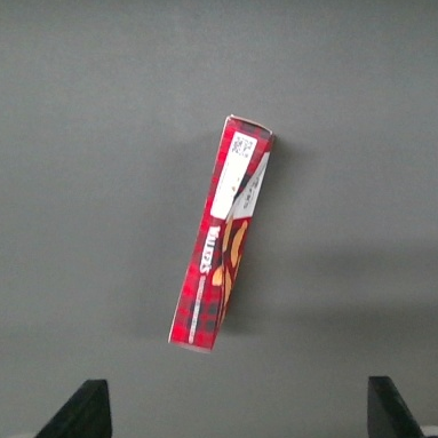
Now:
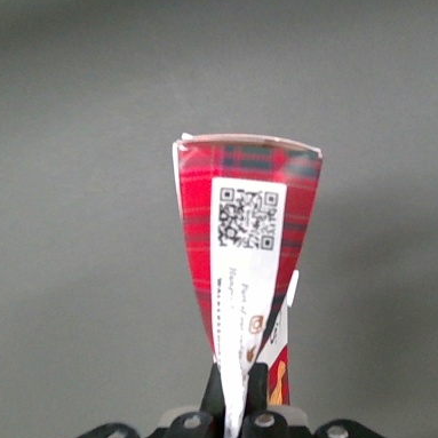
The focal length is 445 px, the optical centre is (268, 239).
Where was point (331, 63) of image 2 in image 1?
[325, 37]
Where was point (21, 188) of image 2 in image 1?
[10, 76]
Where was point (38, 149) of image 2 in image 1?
[35, 44]
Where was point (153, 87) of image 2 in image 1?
[157, 14]
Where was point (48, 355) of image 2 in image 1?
[1, 239]
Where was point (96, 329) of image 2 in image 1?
[51, 227]
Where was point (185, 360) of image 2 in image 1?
[126, 276]
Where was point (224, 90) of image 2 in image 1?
[222, 36]
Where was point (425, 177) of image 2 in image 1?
[384, 165]
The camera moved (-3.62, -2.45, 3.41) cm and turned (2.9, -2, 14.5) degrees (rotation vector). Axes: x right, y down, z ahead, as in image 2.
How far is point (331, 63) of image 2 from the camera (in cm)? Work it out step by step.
Same point in image 1: (325, 37)
Lens distortion: small
Corrected for the turn = (325, 37) rotated by (-2.9, 2, -14.5) degrees = (291, 53)
Shift in x = 291 - 331 = -40 px
Pixels from centre = 291 - 268 = 23 px
Depth = (focal length × move right - pixels from centre × move ahead) / shift = (445 × (-3.62) - 23 × 3.41) / (-40) = (-1610.9 - 78.43) / (-40) = -1689.33 / (-40) = 42.2 cm
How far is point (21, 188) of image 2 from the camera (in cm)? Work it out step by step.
Same point in image 1: (10, 76)
Lens distortion: small
Corrected for the turn = (10, 76) rotated by (-2.9, 2, -14.5) degrees = (5, 169)
Shift in y = 169 - 188 = -19 px
Pixels from centre = 169 - 239 = -70 px
Depth = (focal length × move down - pixels from centre × move ahead) / shift = (445 × (-2.45) - (-70) × 3.41) / (-19) = (-1090.25 - (-238.7)) / (-19) = -851.55 / (-19) = 44.8 cm
